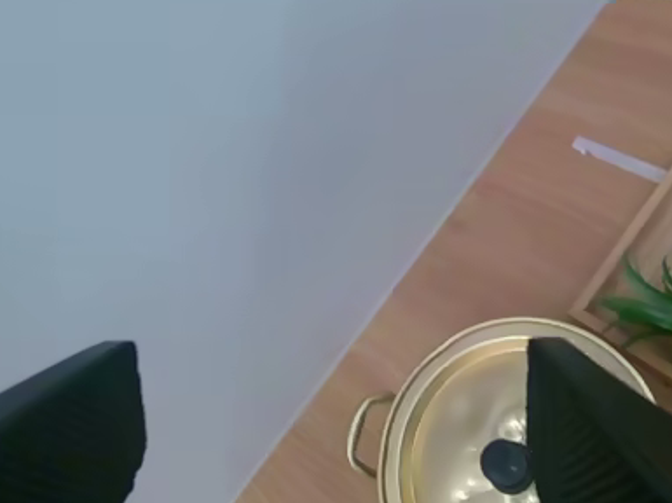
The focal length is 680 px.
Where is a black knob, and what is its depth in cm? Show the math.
Pixel: (503, 460)
Opposite edges: (506, 439), (506, 493)
Span in the image = 493 - 439 = 54 px
True span ≈ 2.6 cm
Depth = focal length * true span / span in the image = 680 * 2.6 / 54 = 32.7 cm
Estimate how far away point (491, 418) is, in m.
0.39
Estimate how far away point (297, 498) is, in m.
0.49
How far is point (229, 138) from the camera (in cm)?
38.8
